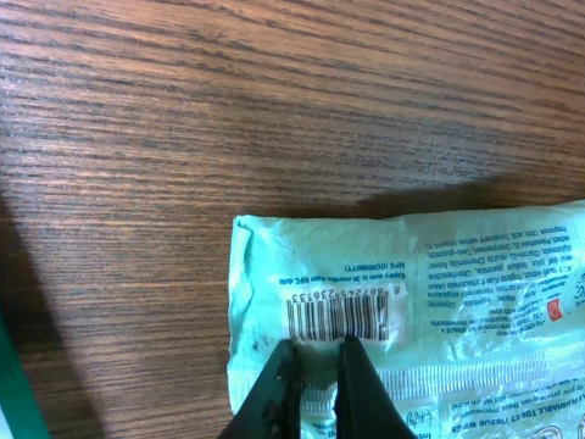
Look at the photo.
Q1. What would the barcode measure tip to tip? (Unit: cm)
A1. About 2.4 cm, I think.

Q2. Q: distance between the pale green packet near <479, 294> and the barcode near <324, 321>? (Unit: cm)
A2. It's about 3.9 cm.

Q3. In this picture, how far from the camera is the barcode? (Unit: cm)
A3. Roughly 9.1 cm.

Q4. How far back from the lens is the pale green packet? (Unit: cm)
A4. Estimated at 9.8 cm.

